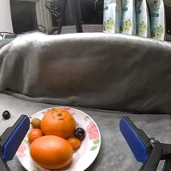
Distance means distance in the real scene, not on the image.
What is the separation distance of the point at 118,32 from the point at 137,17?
98 millimetres

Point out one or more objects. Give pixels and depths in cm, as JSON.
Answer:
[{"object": "tripod", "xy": [75, 11], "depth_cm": 26.9}, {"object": "dark plum", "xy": [79, 133], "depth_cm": 20.8}, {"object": "flowered plate", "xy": [93, 137], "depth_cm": 20.1}, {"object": "kumquat", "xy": [74, 142], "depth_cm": 19.2}]

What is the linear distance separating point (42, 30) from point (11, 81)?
0.825 metres

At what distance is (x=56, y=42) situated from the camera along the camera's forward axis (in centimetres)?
23.3

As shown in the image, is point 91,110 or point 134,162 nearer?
point 134,162

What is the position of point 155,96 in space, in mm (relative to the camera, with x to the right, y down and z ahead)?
(182, 28, 240)

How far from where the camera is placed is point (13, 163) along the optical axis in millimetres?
150

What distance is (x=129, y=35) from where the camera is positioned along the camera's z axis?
222 millimetres

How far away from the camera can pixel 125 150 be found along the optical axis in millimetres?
189

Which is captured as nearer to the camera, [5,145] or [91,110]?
[5,145]

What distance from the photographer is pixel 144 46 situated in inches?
7.68

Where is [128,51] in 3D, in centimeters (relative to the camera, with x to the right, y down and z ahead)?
(9.0, -7.1, 20.8)

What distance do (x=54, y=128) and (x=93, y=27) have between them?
3.046 ft

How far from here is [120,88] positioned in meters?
0.256

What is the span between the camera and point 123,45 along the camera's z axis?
20.5 cm

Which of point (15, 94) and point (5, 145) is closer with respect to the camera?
point (5, 145)

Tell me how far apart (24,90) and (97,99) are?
254 mm

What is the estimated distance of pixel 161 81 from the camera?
21.8 cm
